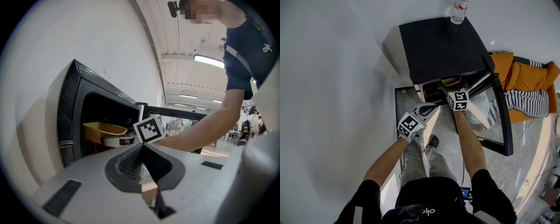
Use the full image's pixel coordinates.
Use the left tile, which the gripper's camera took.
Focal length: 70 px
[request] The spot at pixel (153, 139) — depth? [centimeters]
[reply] roughly 15.8cm
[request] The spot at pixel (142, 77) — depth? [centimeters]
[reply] roughly 117.4cm
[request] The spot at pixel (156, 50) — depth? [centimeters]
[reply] roughly 137.8cm
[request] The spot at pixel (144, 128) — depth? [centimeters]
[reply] roughly 16.6cm
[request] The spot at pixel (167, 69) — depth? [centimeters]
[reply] roughly 230.1cm
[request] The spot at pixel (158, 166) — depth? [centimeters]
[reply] roughly 6.3cm
